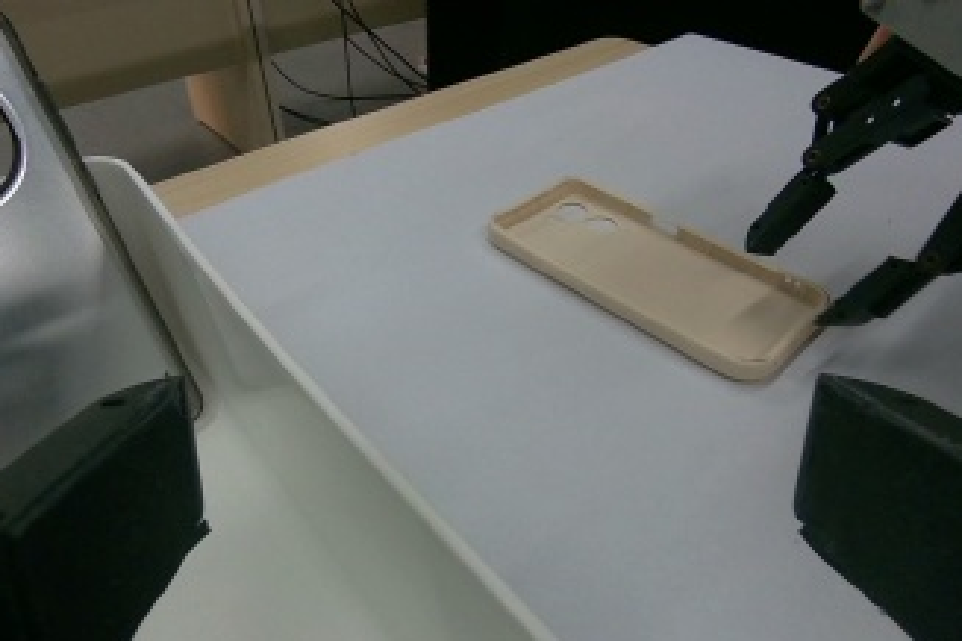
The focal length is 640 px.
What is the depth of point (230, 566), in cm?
21.8
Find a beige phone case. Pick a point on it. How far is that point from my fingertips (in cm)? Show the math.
Where the fingertips would meet: pixel (500, 395), depth ~ 11.4 cm
Beige phone case: pixel (654, 271), depth ~ 34.1 cm
Ahead = object depth - fingertip depth = 34.1 - 11.4 = 22.7 cm
Right of the fingertips ~ 10.2 cm
Down from the fingertips ~ -5.1 cm
Total distance = sqrt(ahead**2 + right**2 + down**2) = sqrt(22.7**2 + 10.2**2 + (-5.1)**2) = 25.4 cm
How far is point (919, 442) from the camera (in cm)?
6.9
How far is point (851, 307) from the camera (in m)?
0.260
